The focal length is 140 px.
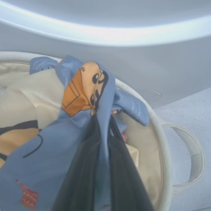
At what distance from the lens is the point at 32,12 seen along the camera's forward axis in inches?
5.80

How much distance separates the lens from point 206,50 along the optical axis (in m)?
0.17

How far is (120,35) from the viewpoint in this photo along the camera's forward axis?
0.16m

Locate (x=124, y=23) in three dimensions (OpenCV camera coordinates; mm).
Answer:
(21, -92, 159)

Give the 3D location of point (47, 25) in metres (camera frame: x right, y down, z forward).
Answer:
(-0.064, -0.088, 0.155)

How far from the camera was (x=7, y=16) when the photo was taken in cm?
14.3

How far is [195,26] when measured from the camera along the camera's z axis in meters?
0.15

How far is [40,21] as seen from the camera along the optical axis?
15.3cm

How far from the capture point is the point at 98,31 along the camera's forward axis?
163 mm

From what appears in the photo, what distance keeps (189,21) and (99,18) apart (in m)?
0.10

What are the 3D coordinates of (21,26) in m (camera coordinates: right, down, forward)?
(-0.088, -0.083, 0.147)

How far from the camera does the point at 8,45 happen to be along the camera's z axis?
16.9cm

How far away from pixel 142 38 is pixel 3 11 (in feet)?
0.49

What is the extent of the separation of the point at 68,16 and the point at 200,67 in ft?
0.61

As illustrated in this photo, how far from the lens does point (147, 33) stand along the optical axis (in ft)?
0.53
